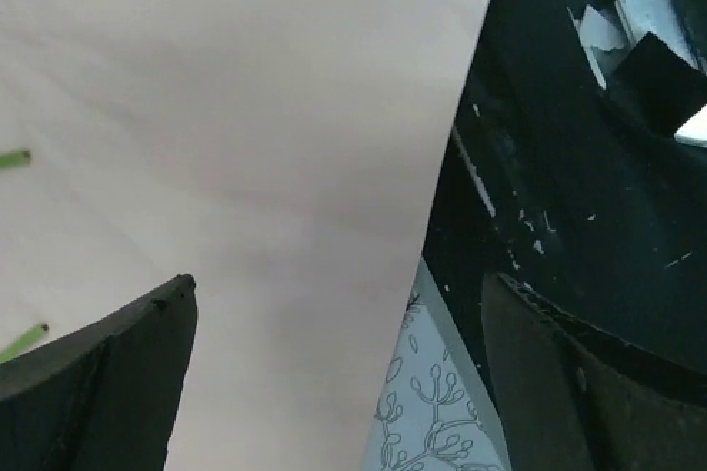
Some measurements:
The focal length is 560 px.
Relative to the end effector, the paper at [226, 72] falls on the left.
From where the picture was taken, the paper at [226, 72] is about 17.0 cm away.
